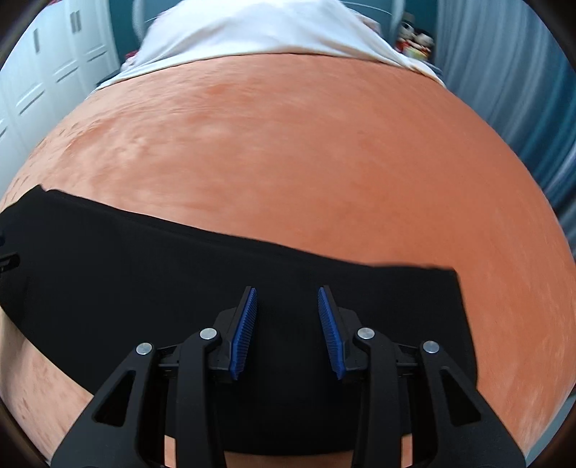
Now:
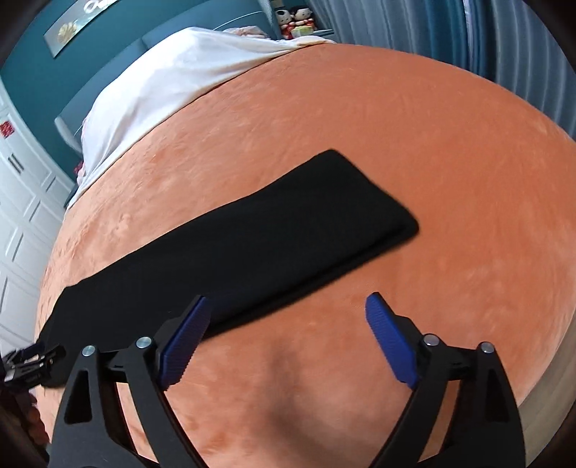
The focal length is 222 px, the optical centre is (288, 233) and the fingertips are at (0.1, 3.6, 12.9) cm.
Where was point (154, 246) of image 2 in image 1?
[163, 234]
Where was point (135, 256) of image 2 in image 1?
[127, 225]
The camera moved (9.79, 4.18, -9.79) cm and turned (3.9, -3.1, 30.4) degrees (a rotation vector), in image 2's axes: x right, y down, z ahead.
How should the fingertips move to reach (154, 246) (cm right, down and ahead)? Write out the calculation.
In image 1: (163, 234)
Lens distortion: noticeable, but triangulation still works here
With the camera's turn undone = (163, 234) rotated by (-3.9, 3.1, -30.4) degrees = (198, 307)
Shift in y = 307 − 246 = 61 px
Pixels from centre = 307 − 233 = 74 px
Depth = (focal length × move down − pixels from centre × move ahead) ÷ shift = (222 × 4.18 − 74 × (-9.79)) ÷ 61 = (927.96 − (-724.46)) ÷ 61 = 1652.42 ÷ 61 = 27.1 cm
Right of the camera ≈ -18.8 cm
Down from the camera ≈ 1.7 cm
Offset = (right, down, depth) − fingertips = (-18.8, 1.7, 27.1) − (0.1, 3.6, 12.9) = (-18.9, -1.9, 14.2) cm
Between the fingers? no
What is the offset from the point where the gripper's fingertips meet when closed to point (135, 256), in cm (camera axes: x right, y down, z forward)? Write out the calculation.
In image 1: (127, 225)
Lens distortion: too large to triangulate
Depth by eye ≈ 27.1 cm
Right of the camera ≈ -22.5 cm
Down from the camera ≈ 3.3 cm
Offset = (right, down, depth) − fingertips = (-22.5, 3.3, 27.1) − (0.1, 3.6, 12.9) = (-22.6, -0.3, 14.2) cm
Between the fingers? no
